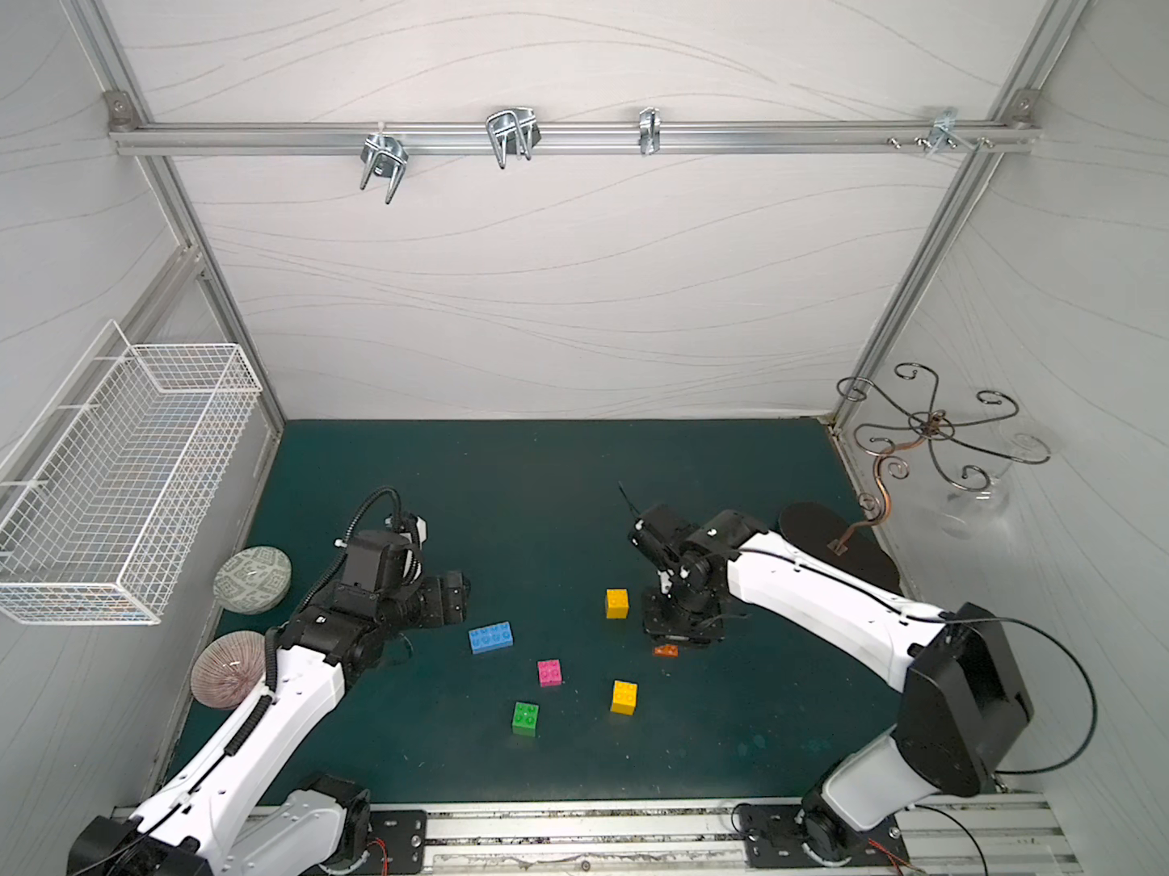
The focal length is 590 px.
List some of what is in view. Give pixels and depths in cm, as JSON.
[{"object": "yellow lego brick", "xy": [624, 695], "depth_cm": 83.5}, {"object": "blue long lego brick", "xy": [485, 639], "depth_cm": 91.6}, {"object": "pink lego brick", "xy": [550, 670], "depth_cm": 88.0}, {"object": "white wire basket", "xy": [88, 513], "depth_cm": 69.3}, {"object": "grey green round plate", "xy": [250, 580], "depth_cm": 97.7}, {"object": "metal scroll cup stand", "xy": [897, 440], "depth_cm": 81.6}]
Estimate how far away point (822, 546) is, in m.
1.02
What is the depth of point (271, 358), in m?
1.14
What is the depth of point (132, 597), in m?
0.56
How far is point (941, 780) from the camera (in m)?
0.47
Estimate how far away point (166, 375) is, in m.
0.81
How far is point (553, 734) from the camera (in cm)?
84.2
